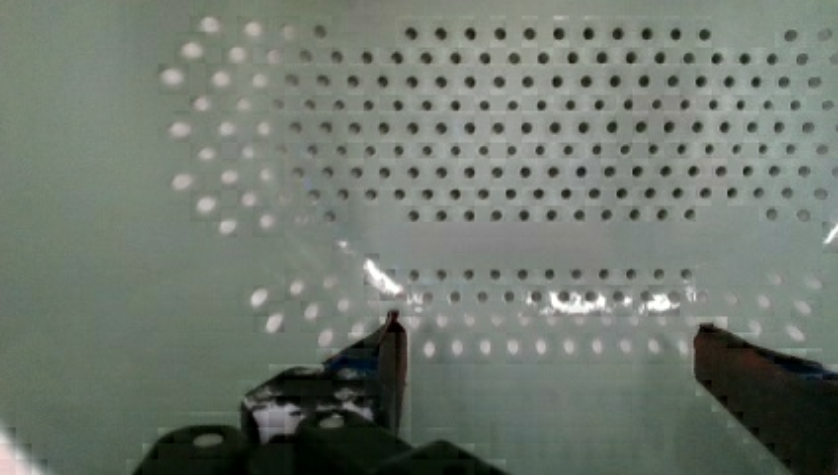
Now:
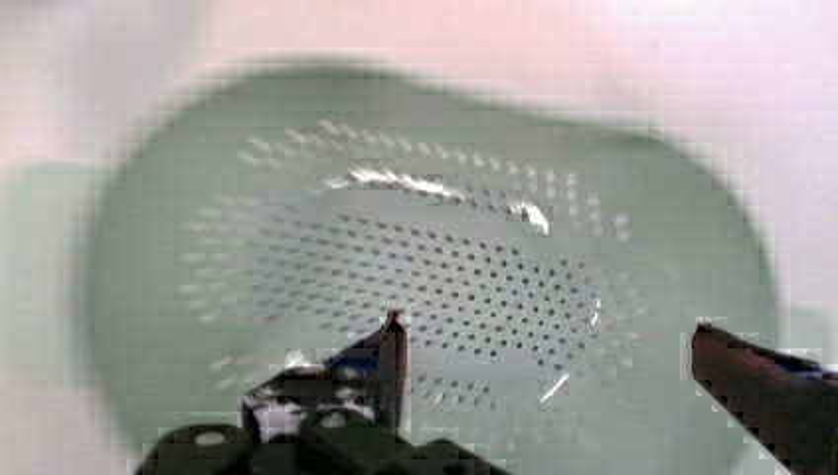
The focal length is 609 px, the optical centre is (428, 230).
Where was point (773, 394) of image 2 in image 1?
on the gripper
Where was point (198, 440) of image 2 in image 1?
on the gripper
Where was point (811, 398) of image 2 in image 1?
on the gripper
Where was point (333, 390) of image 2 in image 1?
on the gripper
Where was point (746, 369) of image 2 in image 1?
on the gripper
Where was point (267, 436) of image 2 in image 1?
on the gripper
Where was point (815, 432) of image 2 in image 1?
on the gripper
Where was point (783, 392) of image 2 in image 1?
on the gripper
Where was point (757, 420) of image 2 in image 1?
on the gripper
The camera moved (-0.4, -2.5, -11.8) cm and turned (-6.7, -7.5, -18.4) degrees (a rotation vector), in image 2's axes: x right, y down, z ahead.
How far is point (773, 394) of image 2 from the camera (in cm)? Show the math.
Same point in image 1: it moves with the camera, so can't triangulate
Depth ≈ 13.4 cm
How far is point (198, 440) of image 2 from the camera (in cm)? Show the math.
Same point in image 1: it moves with the camera, so can't triangulate
Depth ≈ 9.7 cm
